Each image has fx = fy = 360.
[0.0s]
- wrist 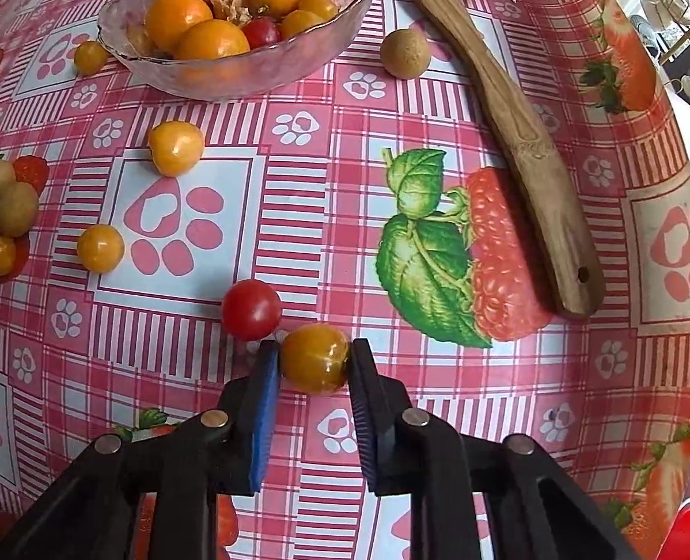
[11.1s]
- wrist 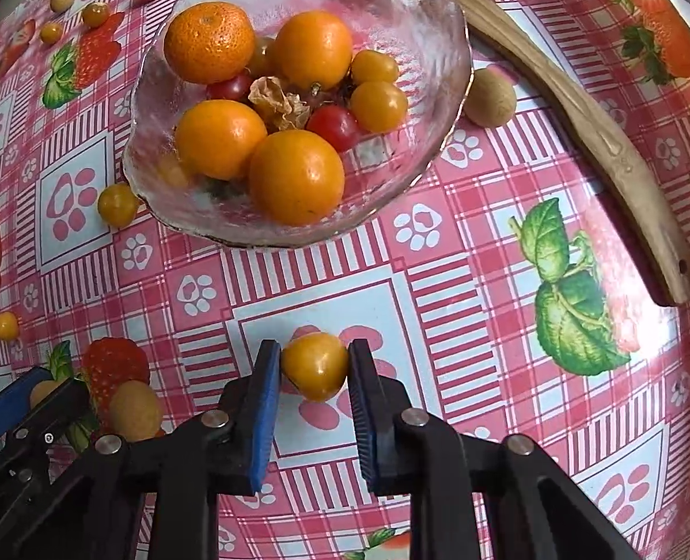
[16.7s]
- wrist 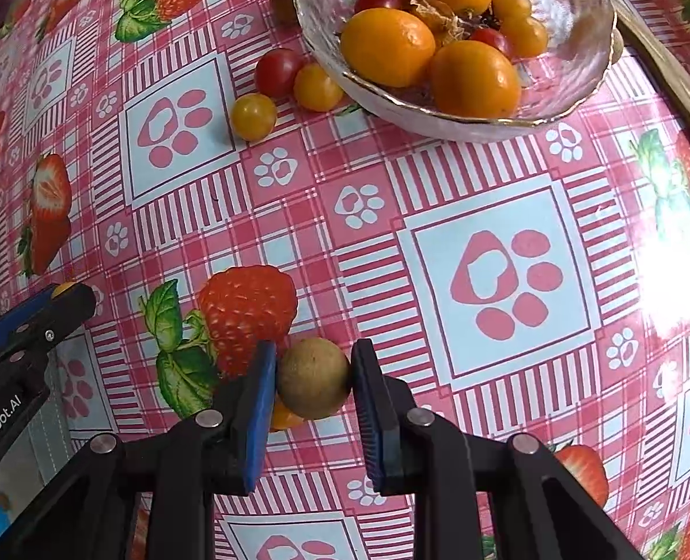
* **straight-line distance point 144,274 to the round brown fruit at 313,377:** 11 cm
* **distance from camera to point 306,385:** 11 cm
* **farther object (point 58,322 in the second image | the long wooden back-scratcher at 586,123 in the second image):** point 58,322 in the second image
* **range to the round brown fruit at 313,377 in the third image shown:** 11 cm
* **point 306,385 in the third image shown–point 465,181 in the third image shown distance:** 10 cm
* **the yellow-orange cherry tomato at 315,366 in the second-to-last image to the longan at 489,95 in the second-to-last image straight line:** 12 cm
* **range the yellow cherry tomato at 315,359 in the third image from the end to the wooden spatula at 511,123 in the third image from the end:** 14 cm
